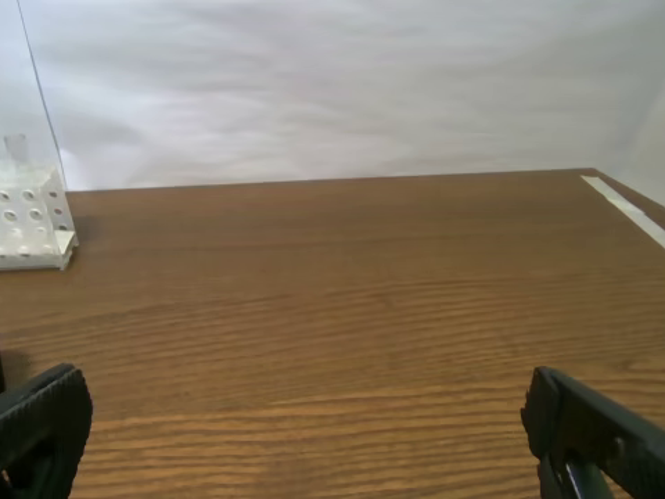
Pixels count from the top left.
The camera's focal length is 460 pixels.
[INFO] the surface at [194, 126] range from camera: 0.574 m
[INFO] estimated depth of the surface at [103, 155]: 0.566 m
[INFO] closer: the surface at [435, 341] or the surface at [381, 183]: The surface at [435, 341]
